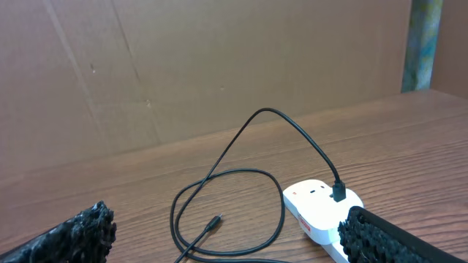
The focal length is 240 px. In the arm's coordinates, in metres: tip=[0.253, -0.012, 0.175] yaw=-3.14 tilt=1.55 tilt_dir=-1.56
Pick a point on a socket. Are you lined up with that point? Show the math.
Socket: pixel (314, 203)
Spot straight below the gripper: below the picture
Error right in the picture ≈ 0.069 m
Error up in the picture ≈ 0.140 m
Picture right, in the arm's axes = (cos(yaw), sin(yaw)) = (cos(-3.14), sin(-3.14)) = (-1.000, -0.002)
Picture up, in the arm's axes = (-sin(yaw), cos(yaw)) = (0.002, -1.000)
Move = error right × picture right + error up × picture up = 0.069 × (-1.000, -0.002) + 0.140 × (0.002, -1.000) = (-0.069, -0.140) m
Target = tip + move = (0.253, -0.012) + (-0.069, -0.140) = (0.184, -0.152) m
Length of the move = √((-0.069)² + (-0.140)²) = 0.156 m
Lined up (within 0.02 m)? 0.156 ≥ 0.02, so no
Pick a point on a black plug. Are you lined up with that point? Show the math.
Black plug: pixel (338, 191)
Spot straight below the gripper: below the picture
Error right in the picture ≈ 0.093 m
Error up in the picture ≈ 0.133 m
Picture right, in the arm's axes = (cos(yaw), sin(yaw)) = (cos(-3.14), sin(-3.14)) = (-1.000, -0.002)
Picture up, in the arm's axes = (-sin(yaw), cos(yaw)) = (0.002, -1.000)
Move = error right × picture right + error up × picture up = 0.093 × (-1.000, -0.002) + 0.133 × (0.002, -1.000) = (-0.093, -0.133) m
Target = tip + move = (0.253, -0.012) + (-0.093, -0.133) = (0.160, -0.145) m
Length of the move = √((-0.093)² + (-0.133)²) = 0.162 m
Lined up (within 0.02 m)? 0.162 ≥ 0.02, so no
